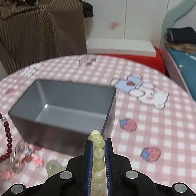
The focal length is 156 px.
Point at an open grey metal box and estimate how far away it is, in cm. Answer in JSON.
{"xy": [62, 109], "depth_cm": 29.8}
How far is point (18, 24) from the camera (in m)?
0.74
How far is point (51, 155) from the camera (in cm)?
22.8
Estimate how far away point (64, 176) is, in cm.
7.1
